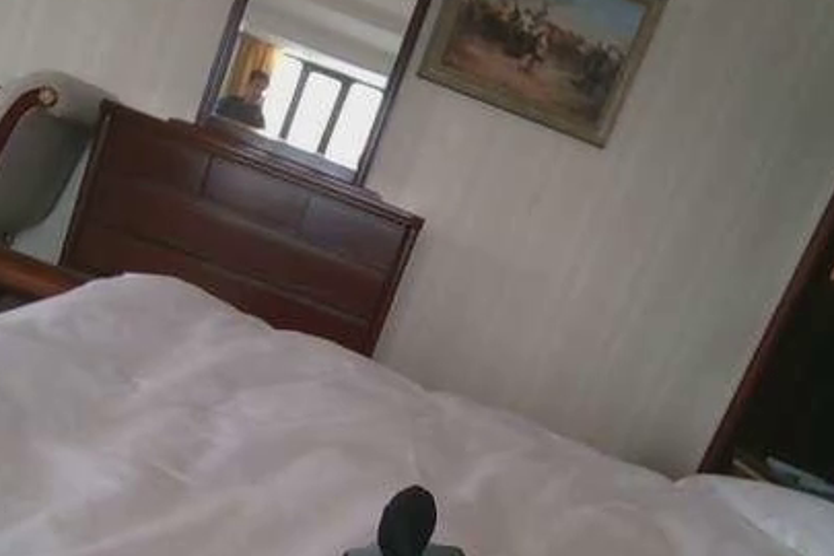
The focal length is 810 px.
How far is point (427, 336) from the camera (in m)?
3.410
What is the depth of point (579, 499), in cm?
101.8
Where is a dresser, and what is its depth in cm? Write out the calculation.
Location: (301, 250)
Edge pixels: (83, 182), (400, 274)
Size in pixels = √((400 - 83)² + (274 - 182)²) = 330 px
Real size ≈ 114.2 cm
Distance from the camera = focal length × real size / size in pixels = 810 × 114.2 / 330 = 280.3 cm
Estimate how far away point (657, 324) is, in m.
3.417
